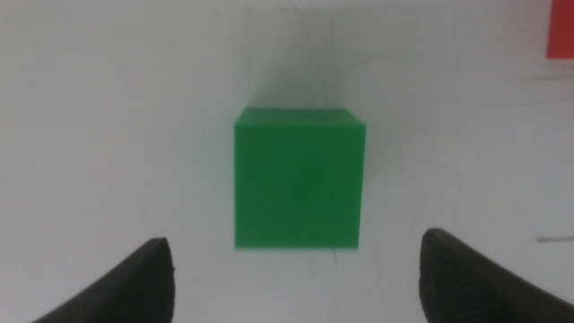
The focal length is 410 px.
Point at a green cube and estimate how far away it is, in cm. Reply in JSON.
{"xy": [300, 144], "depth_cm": 15.2}
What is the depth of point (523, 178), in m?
0.207
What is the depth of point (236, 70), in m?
0.191
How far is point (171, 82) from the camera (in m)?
0.190
